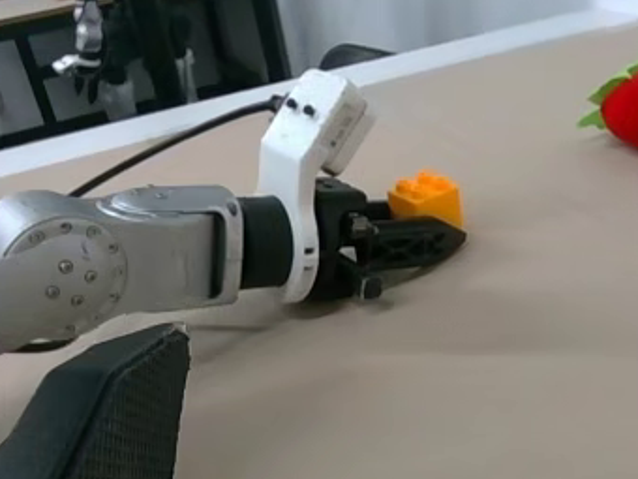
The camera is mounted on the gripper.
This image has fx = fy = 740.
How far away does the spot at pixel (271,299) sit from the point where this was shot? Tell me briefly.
41.5 cm.

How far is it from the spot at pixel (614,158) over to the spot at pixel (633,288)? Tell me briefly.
Straight line: 17.8 cm.

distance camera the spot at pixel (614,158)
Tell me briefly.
Around 51.6 cm.

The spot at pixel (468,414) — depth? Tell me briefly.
Around 30.3 cm.

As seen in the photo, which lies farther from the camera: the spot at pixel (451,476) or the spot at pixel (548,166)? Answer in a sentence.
The spot at pixel (548,166) is the farther one.

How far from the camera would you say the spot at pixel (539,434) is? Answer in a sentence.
That's 28.4 cm.

